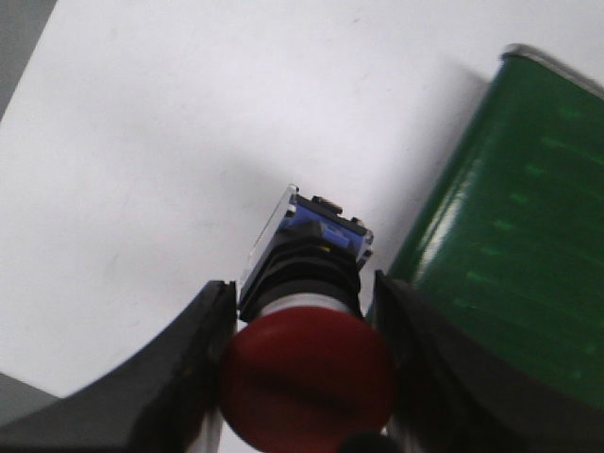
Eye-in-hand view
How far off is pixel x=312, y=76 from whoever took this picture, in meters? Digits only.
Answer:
0.285
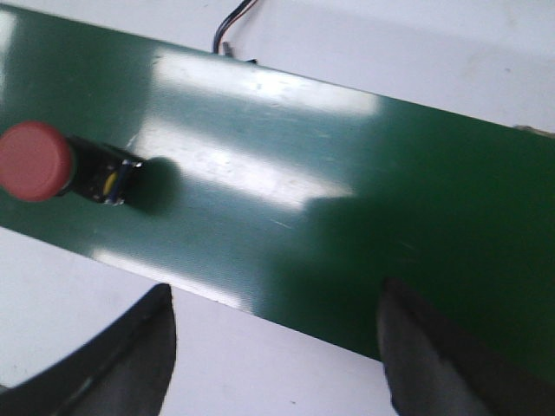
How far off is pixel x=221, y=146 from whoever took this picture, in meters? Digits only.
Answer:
0.262
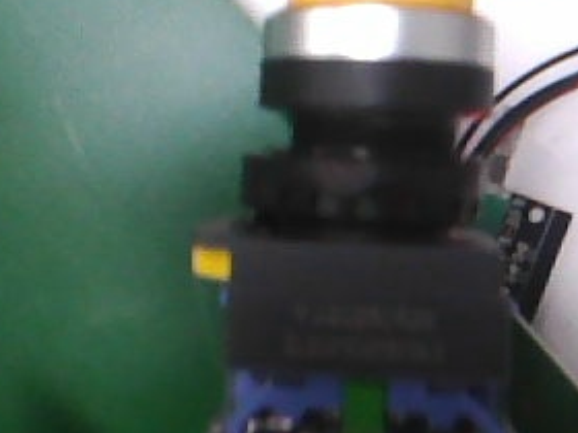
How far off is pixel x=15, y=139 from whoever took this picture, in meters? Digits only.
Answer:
0.142
